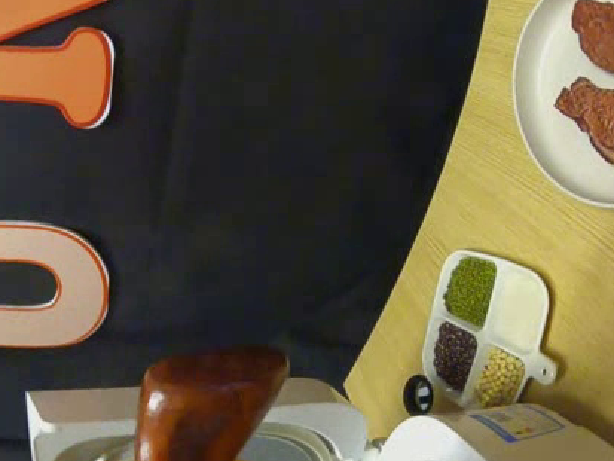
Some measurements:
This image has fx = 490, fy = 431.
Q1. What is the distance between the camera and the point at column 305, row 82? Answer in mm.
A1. Around 534 mm.

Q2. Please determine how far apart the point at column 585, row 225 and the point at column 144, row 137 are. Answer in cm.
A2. Around 47.1 cm.

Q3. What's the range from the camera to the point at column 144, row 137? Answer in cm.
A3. Around 51.5 cm.

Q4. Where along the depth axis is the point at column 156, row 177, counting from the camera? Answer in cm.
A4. Around 55.2 cm.

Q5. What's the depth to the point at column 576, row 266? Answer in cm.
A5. Around 38.2 cm.

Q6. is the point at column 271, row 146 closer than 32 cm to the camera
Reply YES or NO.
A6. NO.

